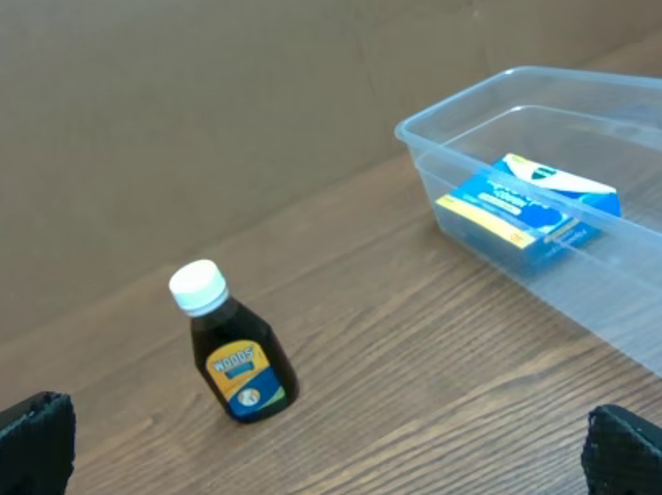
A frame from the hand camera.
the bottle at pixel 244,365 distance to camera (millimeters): 326
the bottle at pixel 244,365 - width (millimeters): 48
